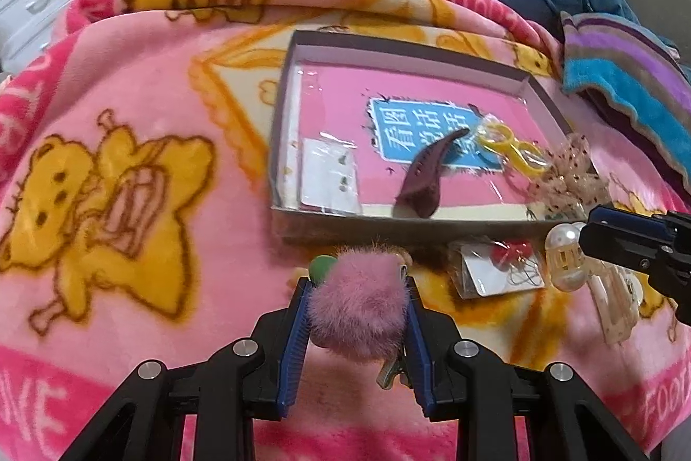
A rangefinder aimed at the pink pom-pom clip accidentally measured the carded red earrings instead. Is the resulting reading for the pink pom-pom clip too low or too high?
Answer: too high
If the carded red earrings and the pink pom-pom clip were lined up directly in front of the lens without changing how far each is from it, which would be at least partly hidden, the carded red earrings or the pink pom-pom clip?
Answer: the carded red earrings
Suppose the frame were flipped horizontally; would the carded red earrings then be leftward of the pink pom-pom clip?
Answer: yes
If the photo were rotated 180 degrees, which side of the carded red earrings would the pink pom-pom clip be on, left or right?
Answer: right
